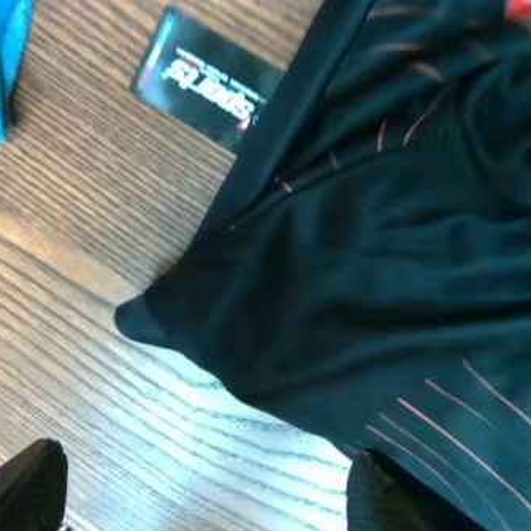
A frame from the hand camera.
Question: Before the grasp: does the small black label fit within a 0.01 m grip aperture? Answer yes or no.
Answer: no

Question: Estimate how far from the lens the fabric seen at 436,290 is. (in meters) Digits only.
Answer: 0.162

Question: I'd like to know the distance between the small black label seen at 203,80 and the fabric seen at 436,290. (in meters) Digits only.
Answer: 0.101

Question: Let me know the length of the small black label. (in meters) Digits only.
Answer: 0.044

